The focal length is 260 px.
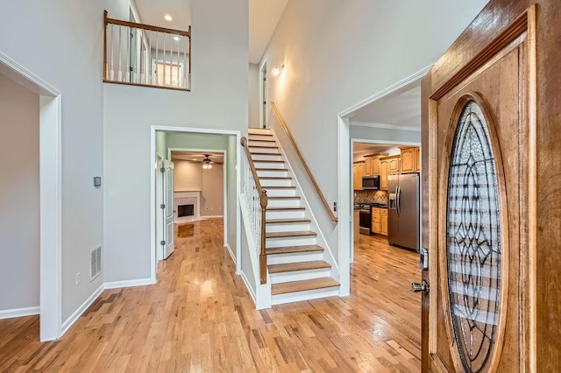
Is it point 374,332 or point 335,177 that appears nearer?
point 374,332

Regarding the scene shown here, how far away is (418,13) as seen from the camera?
203 centimetres

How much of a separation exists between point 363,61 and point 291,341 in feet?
9.32

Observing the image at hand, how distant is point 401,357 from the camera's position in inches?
83.0

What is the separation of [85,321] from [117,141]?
218 cm

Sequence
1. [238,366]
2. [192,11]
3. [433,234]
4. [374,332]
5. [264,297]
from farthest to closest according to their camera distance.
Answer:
[192,11] → [264,297] → [374,332] → [238,366] → [433,234]

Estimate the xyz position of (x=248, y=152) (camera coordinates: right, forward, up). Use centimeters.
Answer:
(-45, 366, 48)

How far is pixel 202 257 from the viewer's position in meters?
5.01

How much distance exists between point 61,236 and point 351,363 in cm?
275

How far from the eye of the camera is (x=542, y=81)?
1.68 feet

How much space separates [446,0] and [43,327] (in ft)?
13.6

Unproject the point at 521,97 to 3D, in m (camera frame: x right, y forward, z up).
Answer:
(0.54, 0.58, 0.20)

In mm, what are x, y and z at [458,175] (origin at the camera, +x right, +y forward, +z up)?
(650, 945, 40)

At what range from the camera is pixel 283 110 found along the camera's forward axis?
5.61 metres

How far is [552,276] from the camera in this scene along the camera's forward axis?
490 mm

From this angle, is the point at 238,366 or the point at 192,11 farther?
the point at 192,11

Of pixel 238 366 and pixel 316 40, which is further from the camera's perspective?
pixel 316 40

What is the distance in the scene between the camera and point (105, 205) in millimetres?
3459

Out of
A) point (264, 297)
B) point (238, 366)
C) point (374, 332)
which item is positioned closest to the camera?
point (238, 366)

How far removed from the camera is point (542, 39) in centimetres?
51

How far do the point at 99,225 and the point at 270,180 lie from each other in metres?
2.65

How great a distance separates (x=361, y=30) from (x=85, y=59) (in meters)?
3.06

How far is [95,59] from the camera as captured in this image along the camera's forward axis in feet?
10.5
